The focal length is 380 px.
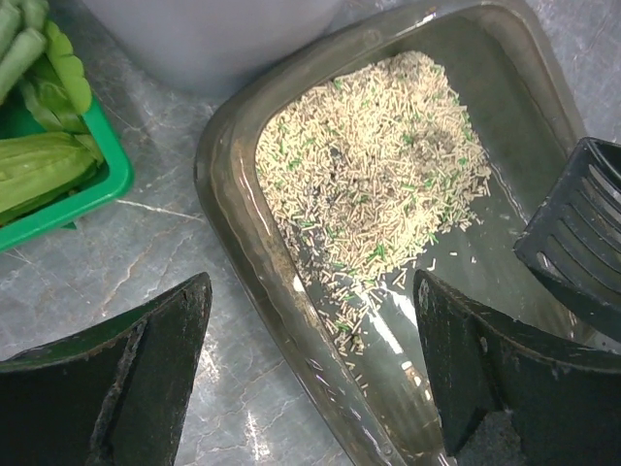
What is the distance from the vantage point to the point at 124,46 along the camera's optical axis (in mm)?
263

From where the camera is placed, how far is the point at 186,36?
8.97 inches

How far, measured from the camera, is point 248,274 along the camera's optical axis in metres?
0.235

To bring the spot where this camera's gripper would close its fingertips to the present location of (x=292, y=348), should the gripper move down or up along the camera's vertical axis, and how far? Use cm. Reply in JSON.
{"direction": "down", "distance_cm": 5.2}

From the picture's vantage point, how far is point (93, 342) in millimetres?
82

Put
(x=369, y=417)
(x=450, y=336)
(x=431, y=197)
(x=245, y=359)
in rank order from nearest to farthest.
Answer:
(x=450, y=336)
(x=369, y=417)
(x=245, y=359)
(x=431, y=197)

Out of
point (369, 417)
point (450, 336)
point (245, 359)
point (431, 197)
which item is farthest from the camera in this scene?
point (431, 197)

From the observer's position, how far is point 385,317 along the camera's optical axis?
322 mm

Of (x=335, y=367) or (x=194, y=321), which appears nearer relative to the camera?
(x=194, y=321)

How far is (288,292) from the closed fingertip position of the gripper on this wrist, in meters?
0.080

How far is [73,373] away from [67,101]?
0.276 metres

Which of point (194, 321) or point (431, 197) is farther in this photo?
point (431, 197)

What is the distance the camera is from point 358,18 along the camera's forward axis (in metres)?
0.329

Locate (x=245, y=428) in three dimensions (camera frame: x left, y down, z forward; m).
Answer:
(0.057, 0.156, 0.302)

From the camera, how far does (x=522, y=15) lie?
0.236 metres

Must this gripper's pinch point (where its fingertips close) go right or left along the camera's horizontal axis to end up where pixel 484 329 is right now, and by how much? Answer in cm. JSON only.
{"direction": "right", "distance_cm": 4.2}

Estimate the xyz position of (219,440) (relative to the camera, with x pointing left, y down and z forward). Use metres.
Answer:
(0.077, 0.163, 0.298)

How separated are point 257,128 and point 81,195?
0.396 ft

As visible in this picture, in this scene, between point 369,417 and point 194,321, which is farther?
point 369,417

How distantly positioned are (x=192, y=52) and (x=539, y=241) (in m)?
0.232

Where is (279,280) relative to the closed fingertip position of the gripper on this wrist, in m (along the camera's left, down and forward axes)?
(0.019, 0.008, 0.076)

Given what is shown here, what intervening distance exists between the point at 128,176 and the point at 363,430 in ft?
0.703

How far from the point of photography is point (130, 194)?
0.293 meters

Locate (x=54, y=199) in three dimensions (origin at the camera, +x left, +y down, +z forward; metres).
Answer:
(0.184, -0.024, 0.265)

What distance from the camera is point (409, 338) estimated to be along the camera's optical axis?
1.071ft

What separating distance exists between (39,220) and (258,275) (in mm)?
135

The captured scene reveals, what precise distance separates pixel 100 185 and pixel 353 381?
19.7 cm
